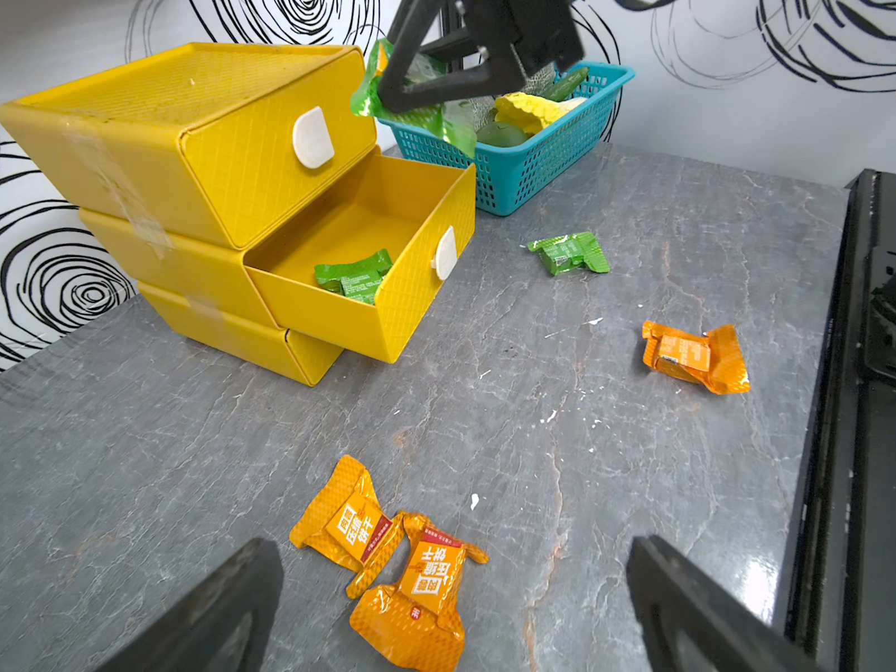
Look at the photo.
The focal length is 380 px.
left or right from the fingertips to the green packet near <573, 250>	right
the bottom drawer near <282, 351> forward distance from tips along the gripper's axis (centimetres)	23
side offset from the fingertips to the bottom drawer near <282, 351> (centimetres; use signs: + is left)	15
the green packet near <573, 250> distance along gripper axis (centimetres)	39
